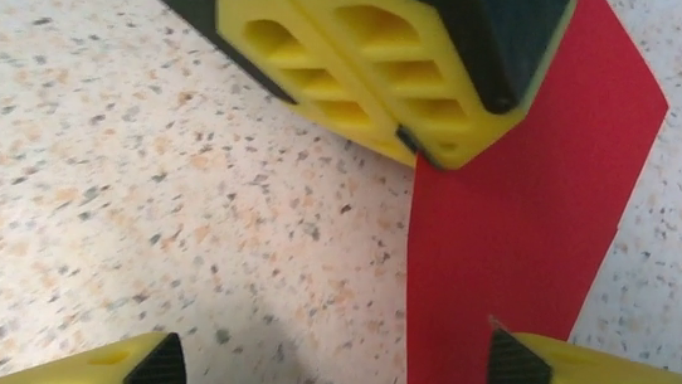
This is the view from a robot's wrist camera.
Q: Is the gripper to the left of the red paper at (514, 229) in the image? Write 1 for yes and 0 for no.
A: 1
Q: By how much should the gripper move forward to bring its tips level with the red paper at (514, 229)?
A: 5.5 centimetres
